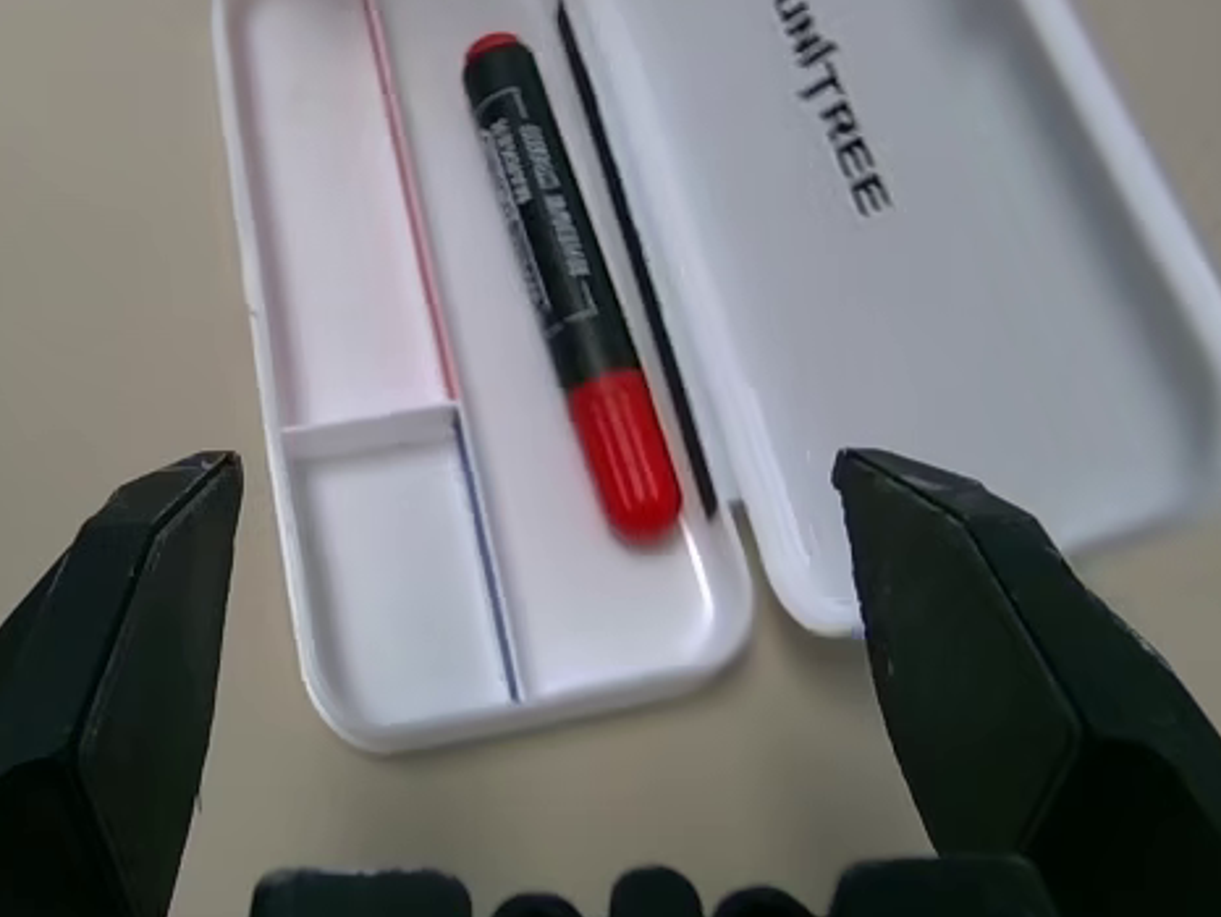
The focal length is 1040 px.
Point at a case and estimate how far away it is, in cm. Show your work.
Position in the image: (907, 239)
Edges: (261, 380), (1111, 88)
Apparent size = √((1111 - 261)² + (380 - 88)²) = 899 px
Actual size ≈ 15.9 cm
Depth = focal length × actual size / apparent size = 1040 × 15.9 / 899 = 18.4 cm
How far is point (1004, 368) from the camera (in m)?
0.161
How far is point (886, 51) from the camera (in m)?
0.183
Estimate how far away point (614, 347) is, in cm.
21.7
